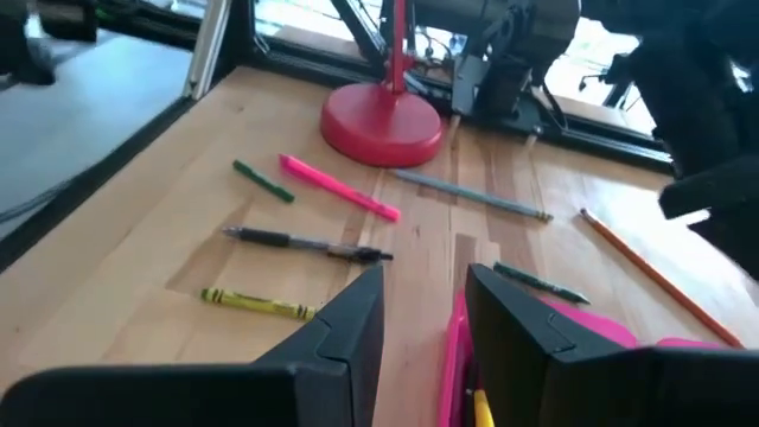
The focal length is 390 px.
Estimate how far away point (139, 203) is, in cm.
32.1
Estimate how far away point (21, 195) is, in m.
0.304
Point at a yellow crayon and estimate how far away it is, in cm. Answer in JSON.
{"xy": [255, 304], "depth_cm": 27.2}
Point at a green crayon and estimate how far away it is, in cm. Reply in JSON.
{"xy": [263, 182], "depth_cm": 36.2}
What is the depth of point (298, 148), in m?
0.414
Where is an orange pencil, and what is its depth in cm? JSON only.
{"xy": [655, 278], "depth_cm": 37.9}
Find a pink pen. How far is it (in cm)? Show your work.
Pixel: (338, 187)
Edges: (278, 159), (398, 219)
Span in pixels = sqrt((398 - 278)^2 + (219 - 159)^2) = 134 px
True span: about 13.4 cm
Distance = focal length * true span / span in pixels = 390 * 13.4 / 134 = 39.0 cm
